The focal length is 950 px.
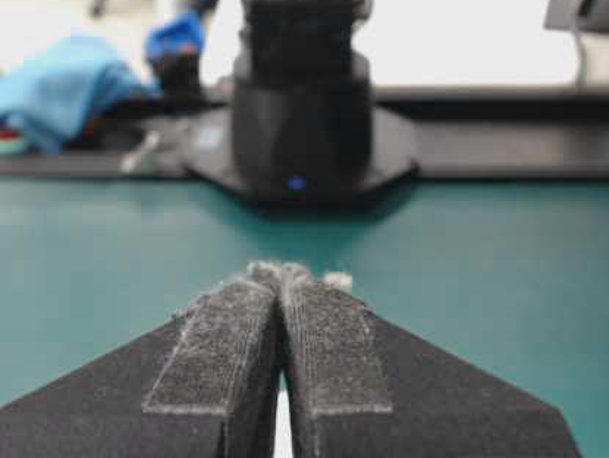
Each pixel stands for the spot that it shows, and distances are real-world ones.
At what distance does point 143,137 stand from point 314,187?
198 mm

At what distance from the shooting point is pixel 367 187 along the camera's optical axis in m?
0.764

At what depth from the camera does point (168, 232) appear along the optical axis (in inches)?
29.37

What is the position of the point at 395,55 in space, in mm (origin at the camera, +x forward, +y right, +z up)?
(1071, 101, 194)

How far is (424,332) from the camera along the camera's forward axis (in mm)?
636

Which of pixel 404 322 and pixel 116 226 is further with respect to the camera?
pixel 116 226

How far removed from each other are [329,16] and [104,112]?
29.1 cm

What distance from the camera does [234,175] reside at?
772mm

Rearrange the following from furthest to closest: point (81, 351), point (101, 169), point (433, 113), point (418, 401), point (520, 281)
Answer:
point (433, 113), point (101, 169), point (520, 281), point (81, 351), point (418, 401)

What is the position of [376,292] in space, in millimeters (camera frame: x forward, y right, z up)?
(678, 51, -45)

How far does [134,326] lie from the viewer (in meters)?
0.637

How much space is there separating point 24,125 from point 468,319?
0.425 meters

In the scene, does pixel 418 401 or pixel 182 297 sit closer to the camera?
pixel 418 401

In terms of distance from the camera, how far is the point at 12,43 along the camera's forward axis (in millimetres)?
2911

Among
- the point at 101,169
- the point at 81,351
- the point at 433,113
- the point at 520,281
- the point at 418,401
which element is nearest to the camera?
the point at 418,401

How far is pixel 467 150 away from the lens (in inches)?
34.10

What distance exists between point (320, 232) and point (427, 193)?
0.114 metres

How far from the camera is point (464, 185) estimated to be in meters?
0.825

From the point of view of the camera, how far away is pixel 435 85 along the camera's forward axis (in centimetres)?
97.6

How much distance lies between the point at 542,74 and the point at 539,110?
0.324 ft

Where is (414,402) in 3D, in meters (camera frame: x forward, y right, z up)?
(0.091, 0.011, -0.017)

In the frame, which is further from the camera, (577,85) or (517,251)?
(577,85)
